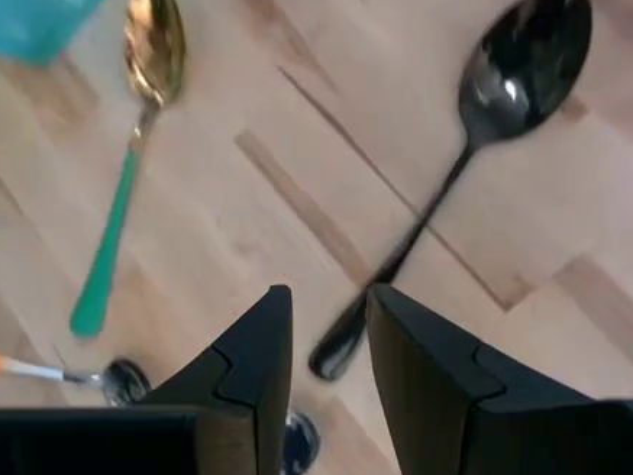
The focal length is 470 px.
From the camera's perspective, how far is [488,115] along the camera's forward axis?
21.3 centimetres

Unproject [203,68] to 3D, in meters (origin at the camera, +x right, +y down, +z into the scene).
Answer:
(-0.063, -0.094, 0.259)

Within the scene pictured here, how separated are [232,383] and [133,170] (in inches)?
9.14

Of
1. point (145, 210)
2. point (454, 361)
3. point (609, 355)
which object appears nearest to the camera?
point (454, 361)

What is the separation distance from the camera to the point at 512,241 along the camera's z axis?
0.718 feet

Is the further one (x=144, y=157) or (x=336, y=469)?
(x=144, y=157)

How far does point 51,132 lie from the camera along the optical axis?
0.283 meters

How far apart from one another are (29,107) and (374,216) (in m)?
0.228

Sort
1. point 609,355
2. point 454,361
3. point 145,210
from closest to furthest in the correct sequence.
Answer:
point 454,361 < point 609,355 < point 145,210

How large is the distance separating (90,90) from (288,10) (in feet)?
0.424

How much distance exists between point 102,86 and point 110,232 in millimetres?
88

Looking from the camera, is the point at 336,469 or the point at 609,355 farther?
the point at 336,469

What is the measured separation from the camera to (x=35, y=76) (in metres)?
0.287

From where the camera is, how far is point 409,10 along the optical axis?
233mm

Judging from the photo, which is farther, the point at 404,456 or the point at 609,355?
the point at 609,355

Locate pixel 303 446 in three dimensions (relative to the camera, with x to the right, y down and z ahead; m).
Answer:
(-0.006, 0.098, 0.223)

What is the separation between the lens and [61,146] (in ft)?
0.921

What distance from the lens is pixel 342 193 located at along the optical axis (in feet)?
0.782

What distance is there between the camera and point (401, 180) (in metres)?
0.232

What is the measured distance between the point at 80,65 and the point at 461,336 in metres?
0.288

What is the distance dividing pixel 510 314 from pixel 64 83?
28.3 cm

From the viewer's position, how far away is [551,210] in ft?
0.707

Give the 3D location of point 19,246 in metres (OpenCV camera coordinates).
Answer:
(-0.186, 0.006, 0.286)
